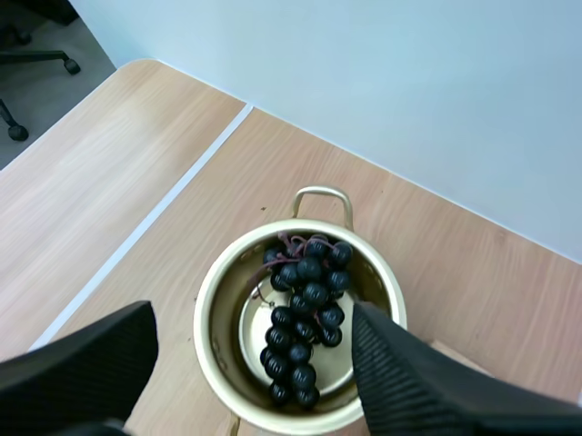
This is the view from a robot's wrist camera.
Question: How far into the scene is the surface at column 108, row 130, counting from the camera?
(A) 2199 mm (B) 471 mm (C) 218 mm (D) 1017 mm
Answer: B

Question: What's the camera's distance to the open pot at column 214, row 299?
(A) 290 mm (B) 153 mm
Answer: A

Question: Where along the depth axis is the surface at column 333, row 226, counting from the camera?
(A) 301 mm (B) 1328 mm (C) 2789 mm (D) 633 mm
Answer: A

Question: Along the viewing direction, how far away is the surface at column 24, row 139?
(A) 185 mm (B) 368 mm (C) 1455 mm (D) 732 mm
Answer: C

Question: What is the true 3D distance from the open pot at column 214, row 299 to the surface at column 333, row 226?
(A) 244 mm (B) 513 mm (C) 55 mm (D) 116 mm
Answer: D

